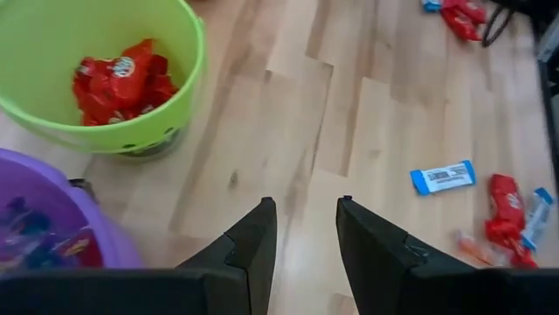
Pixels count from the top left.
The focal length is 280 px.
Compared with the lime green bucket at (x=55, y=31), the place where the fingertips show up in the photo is lower.
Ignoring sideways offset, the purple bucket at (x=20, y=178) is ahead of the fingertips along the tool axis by 6.3 centimeters.
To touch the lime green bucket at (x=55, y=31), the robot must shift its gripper 20.4 centimeters left, 7.7 centimeters up and 16.4 centimeters forward.
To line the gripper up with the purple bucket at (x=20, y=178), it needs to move 17.3 centimeters left.
